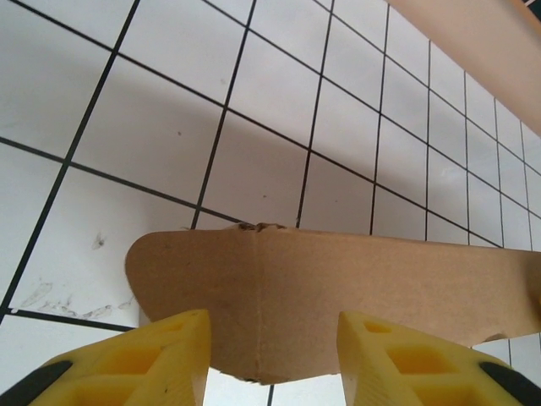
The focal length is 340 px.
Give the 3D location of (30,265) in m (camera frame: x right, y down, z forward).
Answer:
(-0.151, 0.038, 0.210)

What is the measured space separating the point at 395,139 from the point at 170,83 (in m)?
0.29

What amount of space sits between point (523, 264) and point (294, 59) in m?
0.29

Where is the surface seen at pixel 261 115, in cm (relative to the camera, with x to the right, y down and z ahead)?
(-0.7, -8.8, 33.0)

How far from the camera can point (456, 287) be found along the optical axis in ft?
0.56

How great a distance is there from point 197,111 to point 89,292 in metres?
0.17

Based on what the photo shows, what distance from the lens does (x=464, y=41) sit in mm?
550

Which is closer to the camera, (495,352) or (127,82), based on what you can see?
(127,82)

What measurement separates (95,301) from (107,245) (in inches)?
1.50

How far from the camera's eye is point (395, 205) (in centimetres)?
41.1

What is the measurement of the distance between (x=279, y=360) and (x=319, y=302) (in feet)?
0.08

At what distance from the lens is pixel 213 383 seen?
25.3cm

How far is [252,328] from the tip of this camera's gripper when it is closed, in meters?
0.02

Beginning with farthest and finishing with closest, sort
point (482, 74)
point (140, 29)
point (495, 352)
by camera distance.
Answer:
point (482, 74)
point (495, 352)
point (140, 29)

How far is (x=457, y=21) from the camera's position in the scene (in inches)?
20.49

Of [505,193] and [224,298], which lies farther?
[505,193]

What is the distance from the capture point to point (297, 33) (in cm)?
38.0

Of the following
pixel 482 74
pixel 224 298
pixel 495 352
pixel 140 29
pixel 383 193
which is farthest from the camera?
pixel 482 74

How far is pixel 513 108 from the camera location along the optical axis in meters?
0.66

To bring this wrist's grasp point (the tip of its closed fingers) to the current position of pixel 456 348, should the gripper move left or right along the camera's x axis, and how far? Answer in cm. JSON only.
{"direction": "right", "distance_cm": 3.8}

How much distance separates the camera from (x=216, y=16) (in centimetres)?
32.6

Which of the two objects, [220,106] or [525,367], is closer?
[220,106]

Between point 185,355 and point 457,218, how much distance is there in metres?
0.50

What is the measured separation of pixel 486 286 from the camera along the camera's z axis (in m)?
0.19

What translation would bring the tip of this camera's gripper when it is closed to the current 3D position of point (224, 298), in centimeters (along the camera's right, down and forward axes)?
(-1.7, -0.2, 2.1)

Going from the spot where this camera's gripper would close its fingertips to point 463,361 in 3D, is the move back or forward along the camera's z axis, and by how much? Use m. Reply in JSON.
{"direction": "back", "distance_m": 0.029}

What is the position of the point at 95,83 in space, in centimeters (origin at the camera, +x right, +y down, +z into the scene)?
(-13.3, -9.3, 25.3)
